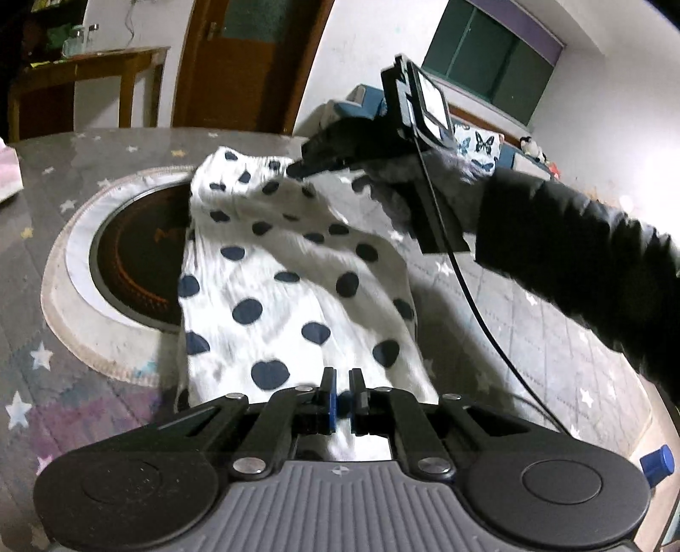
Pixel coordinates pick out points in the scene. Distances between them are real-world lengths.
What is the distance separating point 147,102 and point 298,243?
2.150m

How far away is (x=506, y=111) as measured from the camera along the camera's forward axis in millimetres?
2779

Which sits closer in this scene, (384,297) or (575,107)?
(384,297)

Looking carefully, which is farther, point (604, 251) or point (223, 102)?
point (223, 102)

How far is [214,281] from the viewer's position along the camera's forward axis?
0.223 meters

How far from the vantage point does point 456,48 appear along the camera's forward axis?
2.209m

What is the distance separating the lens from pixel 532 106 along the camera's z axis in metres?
2.744

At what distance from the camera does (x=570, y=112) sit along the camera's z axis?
233.0cm

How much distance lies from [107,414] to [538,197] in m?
0.337

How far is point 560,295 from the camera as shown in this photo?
0.721 ft

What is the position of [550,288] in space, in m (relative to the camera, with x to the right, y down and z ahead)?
(0.175, -0.009, 0.225)

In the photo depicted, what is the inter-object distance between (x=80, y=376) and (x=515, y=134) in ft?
12.319

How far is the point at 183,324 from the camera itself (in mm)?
186

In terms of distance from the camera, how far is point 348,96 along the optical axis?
1902 millimetres

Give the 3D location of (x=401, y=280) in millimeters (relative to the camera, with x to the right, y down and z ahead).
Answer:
(50, -16, 264)

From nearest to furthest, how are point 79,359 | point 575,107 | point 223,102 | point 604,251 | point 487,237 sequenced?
point 79,359
point 604,251
point 487,237
point 223,102
point 575,107

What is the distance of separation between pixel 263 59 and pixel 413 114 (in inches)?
87.76

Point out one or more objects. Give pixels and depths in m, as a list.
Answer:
- round burner (127,259): 0.224 m
- polka-dot garment (293,272): 0.253 m
